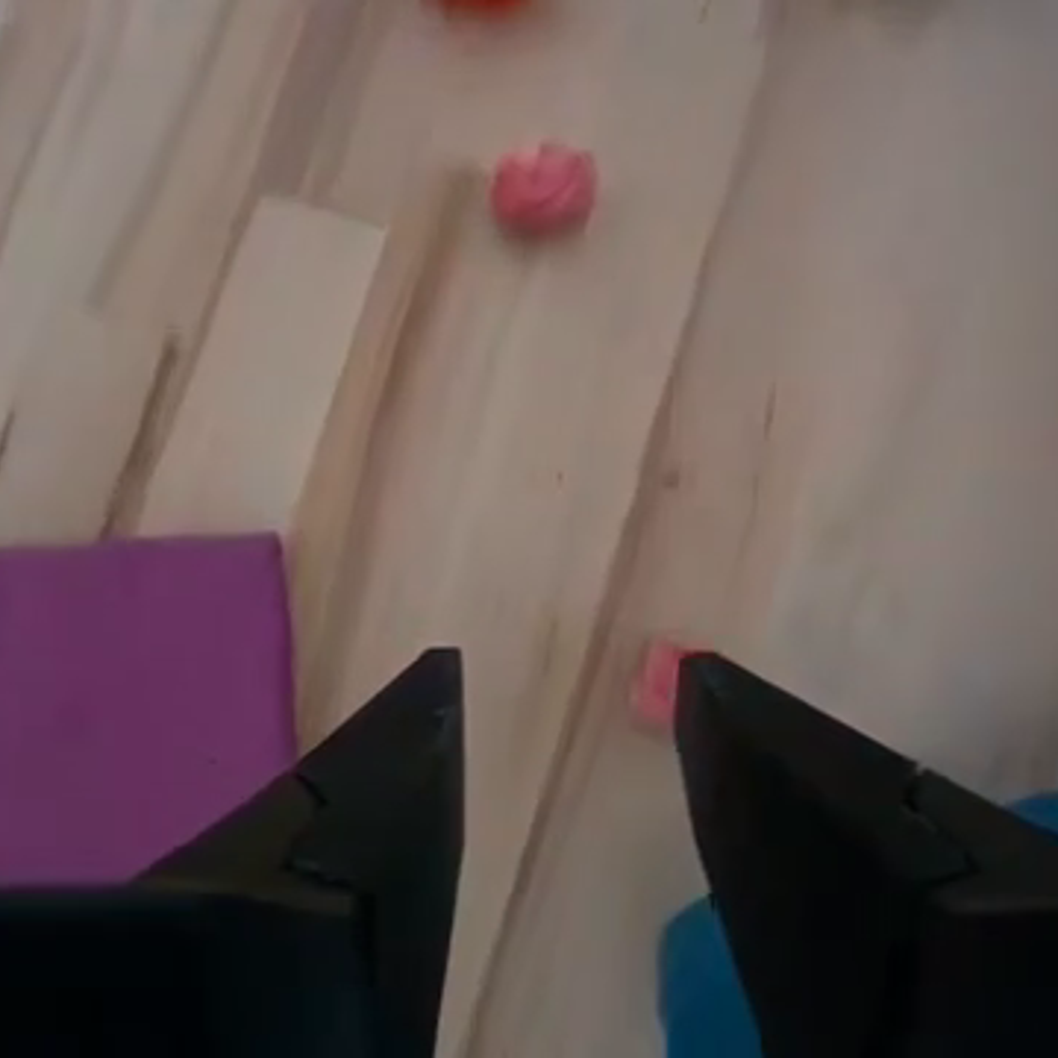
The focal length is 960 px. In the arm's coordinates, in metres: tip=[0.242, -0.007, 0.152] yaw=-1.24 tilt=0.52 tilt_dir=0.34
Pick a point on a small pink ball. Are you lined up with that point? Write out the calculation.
Small pink ball: pixel (542, 177)
Where the gripper would land: (526, 700)
Error right in the picture ≈ 0.005 m
Error up in the picture ≈ 0.149 m
Picture right, in the arm's axes = (cos(yaw), sin(yaw)) = (cos(-1.24), sin(-1.24)) = (0.325, -0.946)
Picture up, in the arm's axes = (-sin(yaw), cos(yaw)) = (0.946, 0.325)
Move = error right * picture right + error up * picture up = 0.005 * (0.325, -0.946) + 0.149 * (0.946, 0.325) = (0.143, 0.044) m
New position = tip + move = (0.242, -0.007) + (0.143, 0.044) = (0.385, 0.037) m
Length of the move = sqrt(0.143^2 + 0.044^2) = 0.150 m
Lined up (within 0.02 m)? 0.150 >= 0.02, so no
